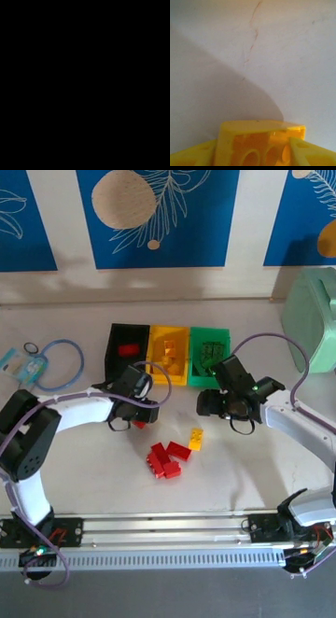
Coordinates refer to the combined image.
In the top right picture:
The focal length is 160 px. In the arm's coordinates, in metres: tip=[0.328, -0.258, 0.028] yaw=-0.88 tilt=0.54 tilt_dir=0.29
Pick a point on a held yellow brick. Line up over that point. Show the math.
Held yellow brick: pixel (258, 153)
Going straight down, the gripper lands at: (252, 146)
Offset right in the image ≈ -0.002 m
Offset up in the image ≈ 0.003 m
Image right, in the arm's axes = (cos(yaw), sin(yaw)) = (cos(-0.88), sin(-0.88)) = (0.637, -0.771)
Image up, in the arm's axes = (-sin(yaw), cos(yaw)) = (0.771, 0.637)
Move = offset right * image right + offset up * image up = -0.002 * (0.637, -0.771) + 0.003 * (0.771, 0.637) = (0.001, 0.003) m
Target = tip + move = (0.328, -0.258) + (0.001, 0.003) = (0.329, -0.255) m
Length of the move = sqrt(0.001^2 + 0.003^2) = 0.003 m
Lined up before the move (within 0.02 m)? 0.003 < 0.02, so yes
